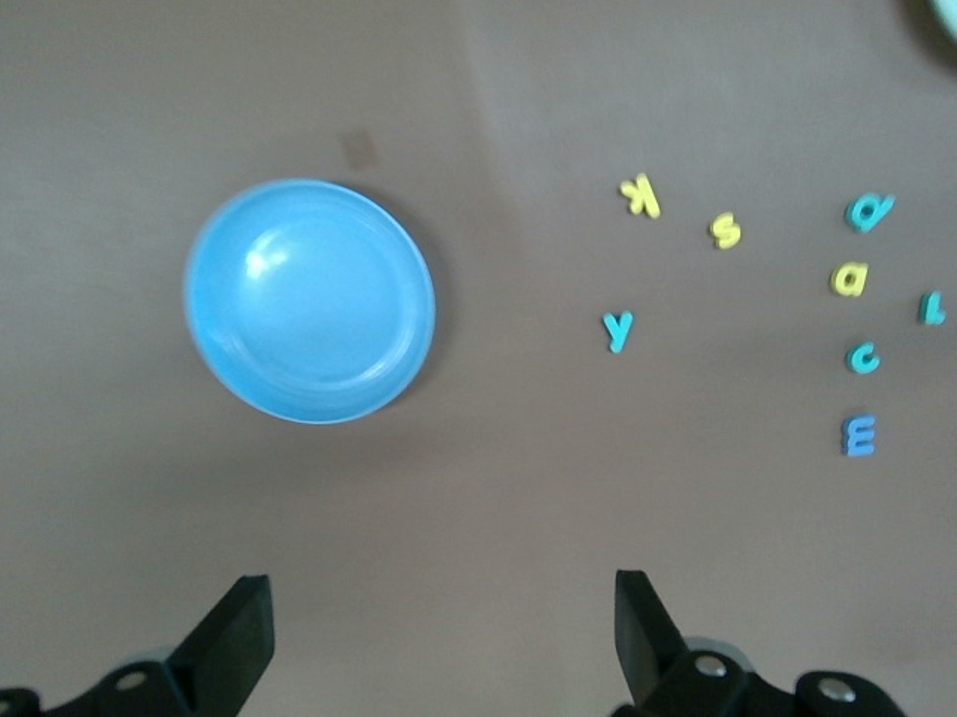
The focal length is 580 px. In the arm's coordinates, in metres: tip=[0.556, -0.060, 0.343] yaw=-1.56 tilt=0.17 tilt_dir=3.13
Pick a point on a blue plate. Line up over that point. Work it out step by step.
Blue plate: pixel (310, 303)
Going straight down, the gripper lands at: (472, 336)
Error right in the image ~ -0.135 m
Error up in the image ~ 0.032 m
Image right, in the arm's axes = (cos(yaw), sin(yaw)) = (cos(-1.56), sin(-1.56)) = (0.011, -1.000)
Image up, in the arm's axes = (-sin(yaw), cos(yaw)) = (1.000, 0.011)
Move = error right * image right + error up * image up = -0.135 * (0.011, -1.000) + 0.032 * (1.000, 0.011) = (0.031, 0.135) m
Target = tip + move = (0.556, -0.060) + (0.031, 0.135) = (0.587, 0.075) m
Length of the move = sqrt(0.031**2 + 0.135**2) = 0.139 m
Lined up to begin with (within 0.02 m)? 0.139 >= 0.02, so no
